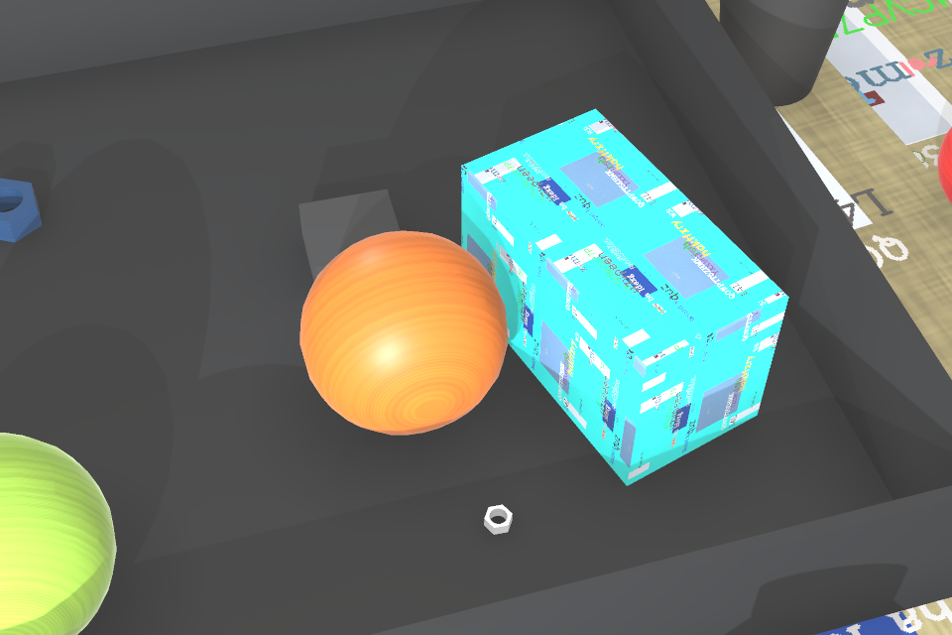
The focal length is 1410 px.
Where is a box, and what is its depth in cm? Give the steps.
Pixel: (621, 293)
Opposite edges: (504, 148), (736, 426)
Size in the image = √((736 - 504)² + (426 - 148)²) = 362 px
True size ≈ 14.7 cm
Depth = focal length × true size / size in the image = 1410 × 14.7 / 362 = 57.3 cm
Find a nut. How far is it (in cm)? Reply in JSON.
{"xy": [498, 512], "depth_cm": 54.6}
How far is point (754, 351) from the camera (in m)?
0.54
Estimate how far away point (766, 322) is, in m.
0.53
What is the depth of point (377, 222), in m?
0.62
